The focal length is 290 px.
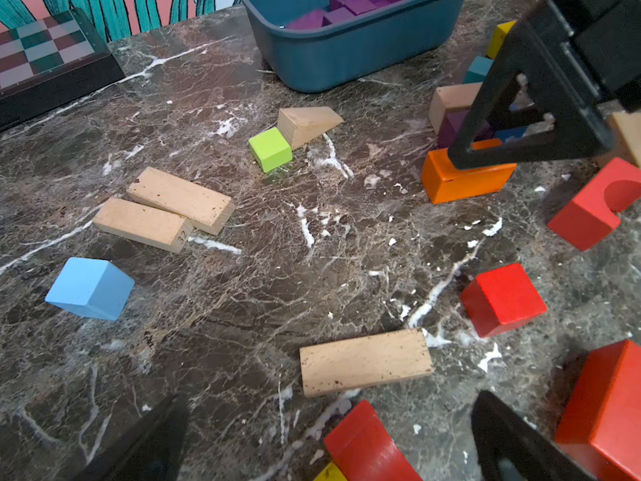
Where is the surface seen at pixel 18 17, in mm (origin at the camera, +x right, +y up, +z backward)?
(-385, 266, -382)

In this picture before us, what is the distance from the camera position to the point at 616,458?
127 millimetres

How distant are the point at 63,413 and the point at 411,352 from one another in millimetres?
213

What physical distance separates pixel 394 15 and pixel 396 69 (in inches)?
2.31

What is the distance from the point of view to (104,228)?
0.776 feet

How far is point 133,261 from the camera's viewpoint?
0.232 m

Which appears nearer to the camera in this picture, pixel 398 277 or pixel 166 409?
pixel 166 409

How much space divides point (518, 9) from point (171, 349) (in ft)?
1.757

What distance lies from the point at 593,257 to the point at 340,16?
33.2cm

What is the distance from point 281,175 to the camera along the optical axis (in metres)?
0.265

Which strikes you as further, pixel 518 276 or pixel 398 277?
pixel 398 277

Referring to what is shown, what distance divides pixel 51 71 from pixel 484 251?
0.462 m

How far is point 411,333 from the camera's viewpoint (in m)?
0.175

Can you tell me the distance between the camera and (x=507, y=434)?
0.076 m

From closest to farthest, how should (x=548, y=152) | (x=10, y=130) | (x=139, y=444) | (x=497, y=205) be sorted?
1. (x=139, y=444)
2. (x=548, y=152)
3. (x=497, y=205)
4. (x=10, y=130)

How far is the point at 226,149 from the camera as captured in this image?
28.7cm

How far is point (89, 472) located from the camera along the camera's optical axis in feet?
0.213

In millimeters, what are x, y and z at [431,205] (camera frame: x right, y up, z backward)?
(90, 27, -237)

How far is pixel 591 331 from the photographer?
0.181 meters

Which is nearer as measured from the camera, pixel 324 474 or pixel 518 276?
pixel 324 474

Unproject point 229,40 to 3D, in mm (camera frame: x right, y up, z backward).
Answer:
(-120, 246, -389)

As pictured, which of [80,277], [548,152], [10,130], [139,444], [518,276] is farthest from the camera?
[10,130]

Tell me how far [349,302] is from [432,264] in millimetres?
67
